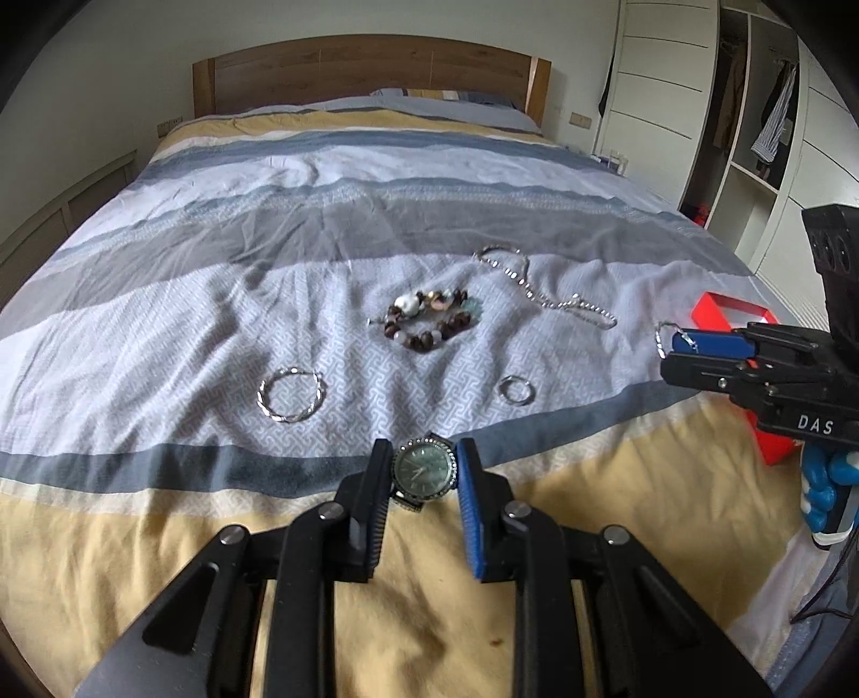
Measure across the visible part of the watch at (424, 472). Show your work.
True span ≈ 2.5 cm
Endpoints: (424, 504), (425, 435)
Span in pixels = √((425 − 424)² + (504 − 435)²) = 69 px
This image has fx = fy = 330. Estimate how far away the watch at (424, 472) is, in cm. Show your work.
Depth = focal length × true span ÷ span in pixels = 330 × 2.5 ÷ 69 = 12.0 cm
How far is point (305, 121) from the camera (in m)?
0.912
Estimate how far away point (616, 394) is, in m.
0.197
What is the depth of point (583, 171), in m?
0.774
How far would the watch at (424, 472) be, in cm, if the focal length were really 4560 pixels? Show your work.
Depth = focal length × true span ÷ span in pixels = 4560 × 2.5 ÷ 69 = 165.2 cm
